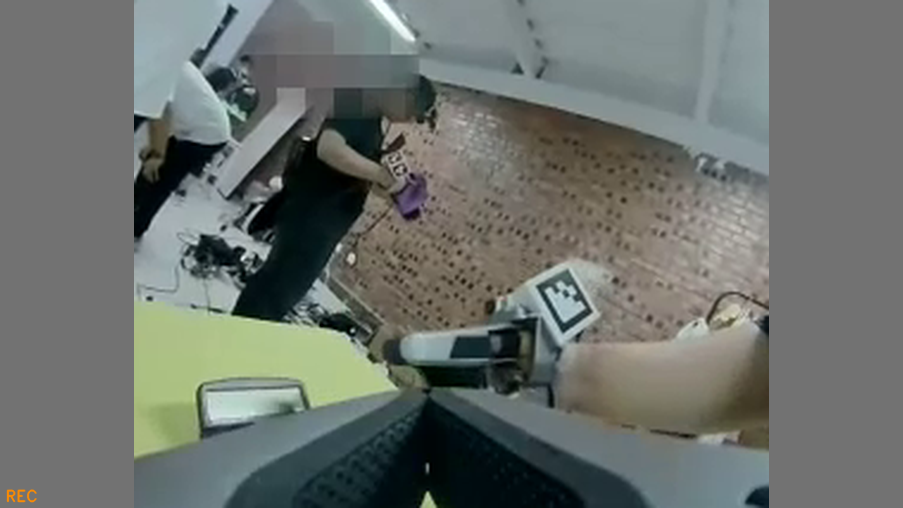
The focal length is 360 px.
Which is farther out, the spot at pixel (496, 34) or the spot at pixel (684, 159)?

The spot at pixel (496, 34)

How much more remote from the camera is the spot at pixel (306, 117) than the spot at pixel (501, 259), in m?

About 1.49 metres

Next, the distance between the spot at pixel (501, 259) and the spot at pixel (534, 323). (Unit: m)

About 2.51 metres

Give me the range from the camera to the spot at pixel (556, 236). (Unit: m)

About 2.66 metres

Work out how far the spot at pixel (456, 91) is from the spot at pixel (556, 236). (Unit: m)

About 1.89 metres

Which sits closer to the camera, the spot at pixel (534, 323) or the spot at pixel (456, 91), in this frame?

The spot at pixel (534, 323)

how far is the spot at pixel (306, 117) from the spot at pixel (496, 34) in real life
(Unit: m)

About 2.73 metres

